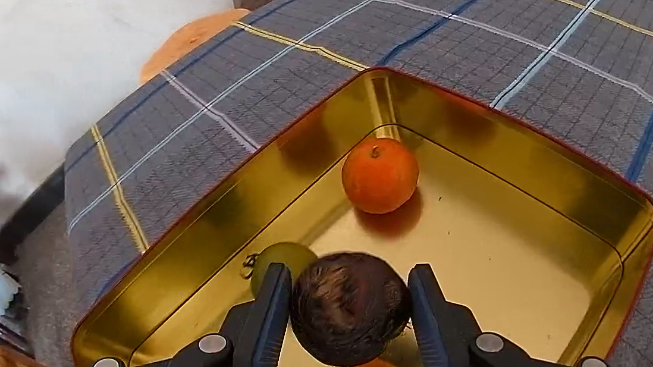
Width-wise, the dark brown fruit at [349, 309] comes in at 0.033 m.
